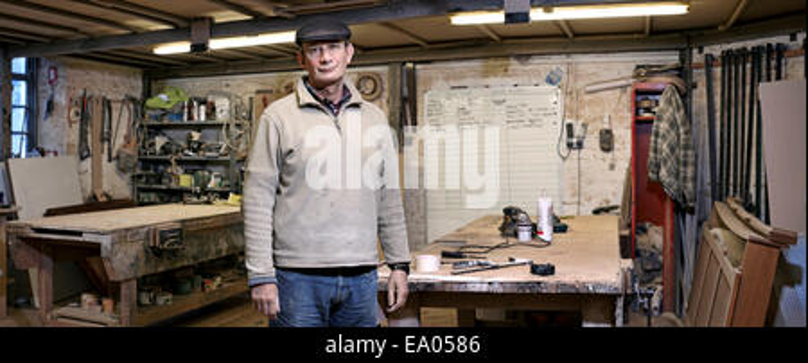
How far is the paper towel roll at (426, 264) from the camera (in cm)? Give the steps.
Edges: (415, 263), (440, 263)
True span: about 10.6 cm
Span in pixels = 440 - 415 = 25 px
Focal length: about 650 px
Distance from the camera = focal length * true span / span in pixels = 650 * 10.6 / 25 = 275.6 cm
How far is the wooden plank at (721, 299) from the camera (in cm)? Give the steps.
Edges: (724, 277), (714, 326)
True span: about 30.6 cm
Span in pixels = sqrt((724 - 714)^2 + (326 - 277)^2) = 50 px
Distance from the camera = focal length * true span / span in pixels = 650 * 30.6 / 50 = 397.8 cm
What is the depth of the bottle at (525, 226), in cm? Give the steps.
Edges: (524, 213), (524, 242)
True span: about 16.3 cm
Span in pixels = 242 - 213 = 29 px
Distance from the camera = focal length * true span / span in pixels = 650 * 16.3 / 29 = 365.3 cm
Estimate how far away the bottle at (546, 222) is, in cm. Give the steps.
Edges: (545, 196), (545, 241)
True span: about 24.7 cm
Span in pixels = 241 - 196 = 45 px
Distance from the camera = focal length * true span / span in pixels = 650 * 24.7 / 45 = 356.8 cm
